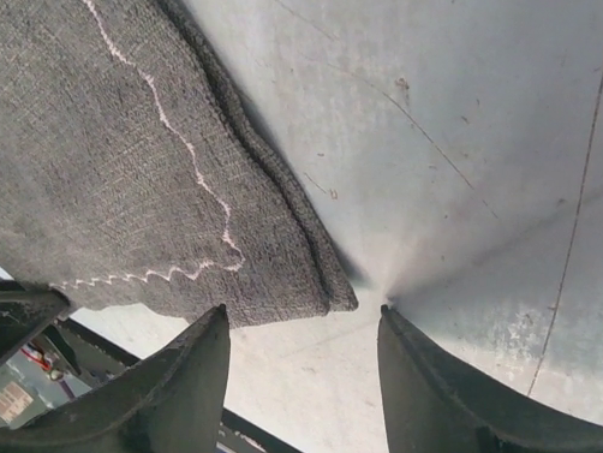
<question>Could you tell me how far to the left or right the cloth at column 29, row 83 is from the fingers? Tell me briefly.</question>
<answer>Roughly 8.7 cm left for the cloth at column 29, row 83.</answer>
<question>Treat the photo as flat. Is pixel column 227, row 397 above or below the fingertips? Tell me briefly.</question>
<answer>Pixel column 227, row 397 appears below the fingertips in the photo.</answer>
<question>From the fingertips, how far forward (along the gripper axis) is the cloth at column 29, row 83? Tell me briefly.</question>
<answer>6.5 cm forward.</answer>
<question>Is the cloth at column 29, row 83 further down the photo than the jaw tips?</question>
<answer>No.</answer>
